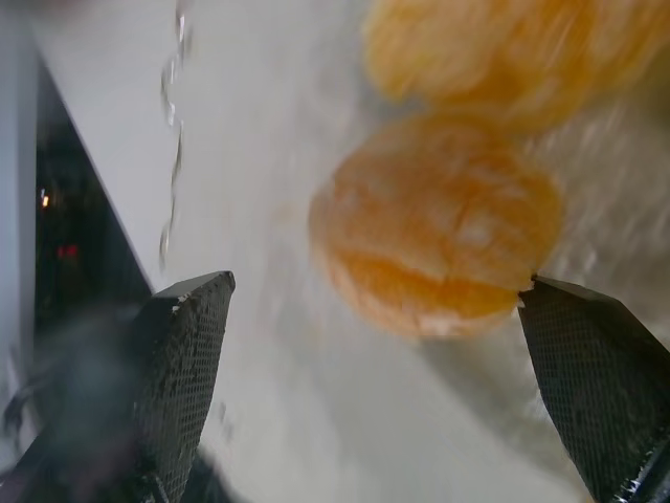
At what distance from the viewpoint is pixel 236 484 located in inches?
8.99

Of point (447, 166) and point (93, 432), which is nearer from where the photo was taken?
point (93, 432)

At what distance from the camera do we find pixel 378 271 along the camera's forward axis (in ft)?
0.315

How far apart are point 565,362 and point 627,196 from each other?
46 mm

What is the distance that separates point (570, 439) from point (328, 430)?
112 mm

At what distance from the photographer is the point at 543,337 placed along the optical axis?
0.084 metres

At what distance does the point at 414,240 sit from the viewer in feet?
0.303

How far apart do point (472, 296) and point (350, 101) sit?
0.285 feet

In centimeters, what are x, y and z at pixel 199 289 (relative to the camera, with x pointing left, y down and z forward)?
(2.6, 0.7, 8.2)

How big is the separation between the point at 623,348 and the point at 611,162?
52 millimetres

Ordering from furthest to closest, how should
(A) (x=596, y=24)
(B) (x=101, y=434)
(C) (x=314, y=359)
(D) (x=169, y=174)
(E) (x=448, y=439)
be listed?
(D) (x=169, y=174) > (C) (x=314, y=359) > (E) (x=448, y=439) > (A) (x=596, y=24) > (B) (x=101, y=434)

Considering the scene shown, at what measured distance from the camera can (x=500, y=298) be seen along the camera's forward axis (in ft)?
0.284

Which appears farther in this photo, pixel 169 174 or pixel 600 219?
pixel 169 174

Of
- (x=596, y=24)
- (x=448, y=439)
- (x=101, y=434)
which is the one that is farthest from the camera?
(x=448, y=439)

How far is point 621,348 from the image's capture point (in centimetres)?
6.4

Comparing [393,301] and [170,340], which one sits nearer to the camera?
[170,340]

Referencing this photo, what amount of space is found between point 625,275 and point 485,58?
0.200ft

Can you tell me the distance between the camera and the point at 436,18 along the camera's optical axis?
0.321 ft

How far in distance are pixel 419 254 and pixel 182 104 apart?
18.0cm

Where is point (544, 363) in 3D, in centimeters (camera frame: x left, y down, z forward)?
(-4.4, 2.2, 8.4)

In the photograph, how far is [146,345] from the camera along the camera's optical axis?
2.52 inches

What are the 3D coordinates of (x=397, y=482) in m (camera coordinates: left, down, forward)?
(-0.024, 0.082, 0.147)

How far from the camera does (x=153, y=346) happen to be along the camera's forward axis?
6.4 cm
